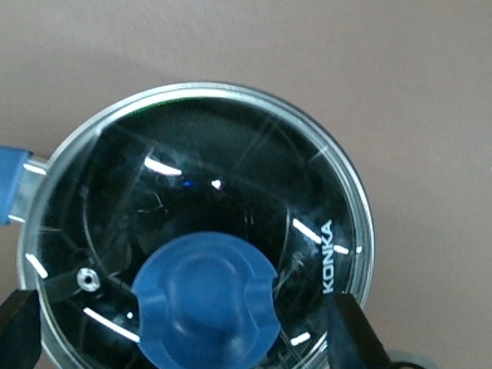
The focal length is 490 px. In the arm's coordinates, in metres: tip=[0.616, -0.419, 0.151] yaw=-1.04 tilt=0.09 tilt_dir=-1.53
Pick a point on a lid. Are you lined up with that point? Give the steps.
Lid: at (191, 163)
Where the gripper would land: (184, 269)
Offset right in the picture ≈ 0.006 m
Offset up in the picture ≈ 0.029 m
Picture right, in the arm's axes = (cos(yaw), sin(yaw)) = (cos(-1.04), sin(-1.04)) = (0.506, -0.862)
Picture up, in the arm's axes = (-sin(yaw), cos(yaw)) = (0.862, 0.506)
Move = offset right × picture right + offset up × picture up = 0.006 × (0.506, -0.862) + 0.029 × (0.862, 0.506) = (0.028, 0.010) m
Target = tip + move = (0.616, -0.419) + (0.028, 0.010) = (0.644, -0.409) m
Length of the move = √(0.028² + 0.010²) = 0.030 m
Lined up (within 0.02 m)? 0.030 ≥ 0.02, so no
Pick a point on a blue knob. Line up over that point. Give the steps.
Blue knob: at (203, 289)
Where the gripper would land: (184, 269)
Offset right in the picture ≈ 0.007 m
Offset up in the picture ≈ -0.009 m
Picture right, in the arm's axes = (cos(yaw), sin(yaw)) = (cos(-1.04), sin(-1.04)) = (0.506, -0.862)
Picture up, in the arm's axes = (-sin(yaw), cos(yaw)) = (0.862, 0.506)
Move = offset right × picture right + offset up × picture up = 0.007 × (0.506, -0.862) + (-0.009) × (0.862, 0.506) = (-0.004, -0.011) m
Target = tip + move = (0.616, -0.419) + (-0.004, -0.011) = (0.612, -0.430) m
Length of the move = √((-0.004)² + (-0.011)²) = 0.012 m
Lined up before the move (within 0.02 m)? 0.012 < 0.02, so yes
